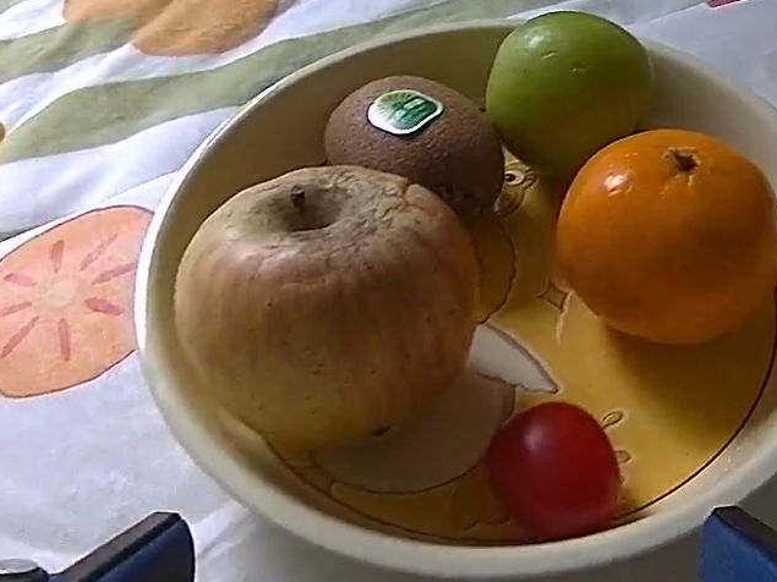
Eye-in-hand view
Determine whether the large orange near x=668, y=223 is wider than 30 mm. Reply YES or NO.
Answer: YES
Which is at a greater distance from the camera, the green apple near x=567, y=78 or the large orange near x=668, y=223?
Answer: The green apple
